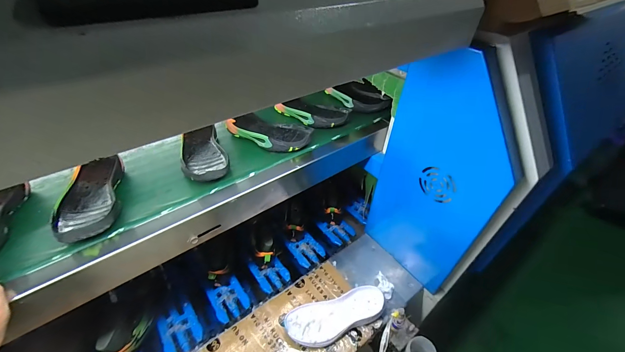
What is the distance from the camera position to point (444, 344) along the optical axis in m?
1.357

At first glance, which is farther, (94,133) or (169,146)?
(169,146)

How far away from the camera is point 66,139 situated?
0.266 m

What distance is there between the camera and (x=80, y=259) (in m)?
0.448

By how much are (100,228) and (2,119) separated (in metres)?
0.324

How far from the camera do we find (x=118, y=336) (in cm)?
63.5

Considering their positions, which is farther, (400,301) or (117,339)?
(400,301)

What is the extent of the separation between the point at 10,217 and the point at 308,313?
641 mm

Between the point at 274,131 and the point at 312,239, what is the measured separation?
45.0cm

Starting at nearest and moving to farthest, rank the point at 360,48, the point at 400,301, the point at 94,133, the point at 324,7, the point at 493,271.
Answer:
1. the point at 94,133
2. the point at 324,7
3. the point at 360,48
4. the point at 400,301
5. the point at 493,271

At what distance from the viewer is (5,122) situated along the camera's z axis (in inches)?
6.85

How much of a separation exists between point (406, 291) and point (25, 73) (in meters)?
0.893

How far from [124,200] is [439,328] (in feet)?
4.924

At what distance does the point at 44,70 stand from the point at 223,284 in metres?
0.743

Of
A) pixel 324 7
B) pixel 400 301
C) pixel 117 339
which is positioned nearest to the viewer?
pixel 324 7

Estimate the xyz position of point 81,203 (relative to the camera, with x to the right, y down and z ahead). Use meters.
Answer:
(-0.420, 0.049, 0.496)

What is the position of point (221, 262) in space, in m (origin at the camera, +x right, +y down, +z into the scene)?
(-0.270, 0.257, 0.811)

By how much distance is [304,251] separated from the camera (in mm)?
934

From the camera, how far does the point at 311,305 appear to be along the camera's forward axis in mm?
743

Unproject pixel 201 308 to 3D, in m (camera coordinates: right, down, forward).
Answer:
(-0.367, 0.437, 0.902)

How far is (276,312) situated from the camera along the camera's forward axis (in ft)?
2.439

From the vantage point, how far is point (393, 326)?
2.313ft

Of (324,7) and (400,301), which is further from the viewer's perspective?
(400,301)
